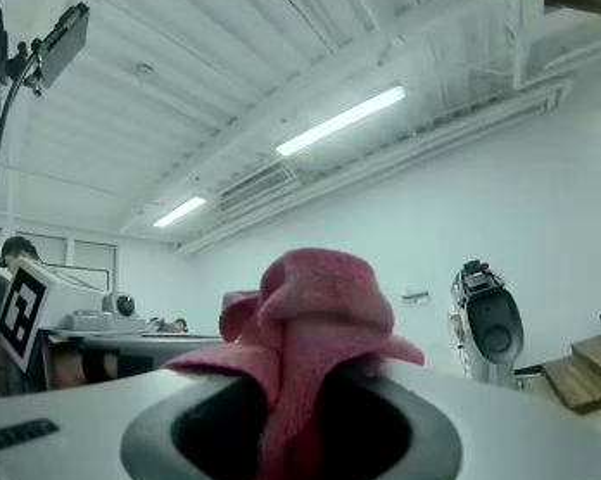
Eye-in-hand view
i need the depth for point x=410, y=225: about 2.84 m
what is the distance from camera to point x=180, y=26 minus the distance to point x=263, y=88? about -0.69 m
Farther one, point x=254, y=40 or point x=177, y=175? point x=177, y=175
